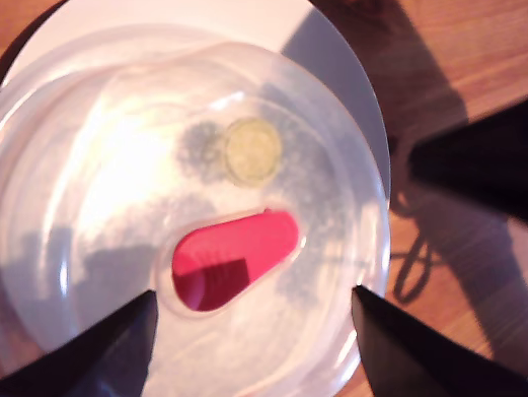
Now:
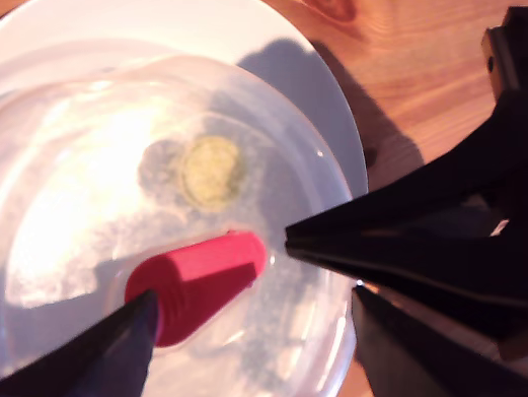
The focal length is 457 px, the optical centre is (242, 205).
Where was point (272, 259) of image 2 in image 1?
[303, 238]
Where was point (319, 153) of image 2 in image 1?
[352, 139]
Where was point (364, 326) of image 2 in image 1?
on the gripper
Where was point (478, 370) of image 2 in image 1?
on the gripper
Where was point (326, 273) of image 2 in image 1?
[351, 252]
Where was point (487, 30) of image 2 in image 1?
moved
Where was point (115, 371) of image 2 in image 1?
on the gripper
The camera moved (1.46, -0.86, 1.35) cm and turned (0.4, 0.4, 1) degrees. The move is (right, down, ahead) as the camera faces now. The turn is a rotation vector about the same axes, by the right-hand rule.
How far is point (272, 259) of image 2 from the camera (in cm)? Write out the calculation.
In image 1: (303, 238)
Lens distortion: small
With the camera's turn undone = (303, 238) rotated by (-0.4, -0.4, -1) degrees = (300, 240)
Parallax in x = 300 - 272 = 28 px
Pixels from centre = 300 - 242 = 58 px
Depth = (focal length * move right - pixels from centre * move ahead) / parallax = (457 * 1.46 - 58 * 1.35) / 28 = (667.22 - 78.3) / 28 = 588.92 / 28 = 21.0 cm
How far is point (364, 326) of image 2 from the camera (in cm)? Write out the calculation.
In image 1: it moves with the camera, so can't triangulate
Depth by eye ~ 12.0 cm
